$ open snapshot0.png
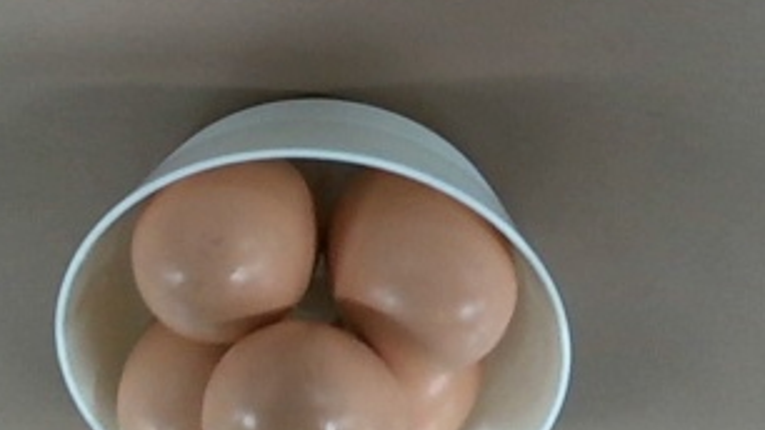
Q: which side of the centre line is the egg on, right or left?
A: left
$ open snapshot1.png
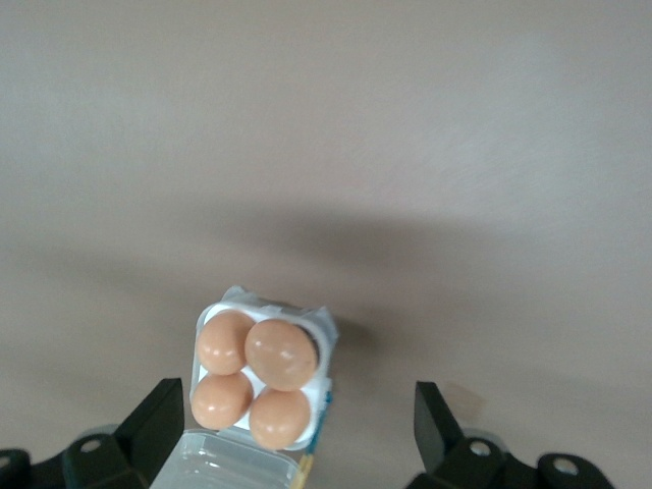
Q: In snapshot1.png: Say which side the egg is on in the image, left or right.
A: left
